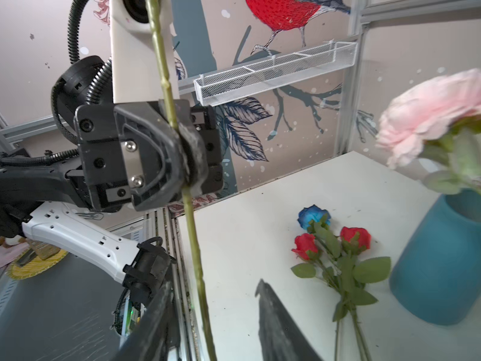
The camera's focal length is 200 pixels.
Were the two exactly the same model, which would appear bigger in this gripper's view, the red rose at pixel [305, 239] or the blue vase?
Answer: The blue vase
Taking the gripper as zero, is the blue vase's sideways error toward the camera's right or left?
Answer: Right
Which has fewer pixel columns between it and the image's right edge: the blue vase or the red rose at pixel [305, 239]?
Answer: The blue vase
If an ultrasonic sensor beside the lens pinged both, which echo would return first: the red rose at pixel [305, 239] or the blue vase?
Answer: The blue vase
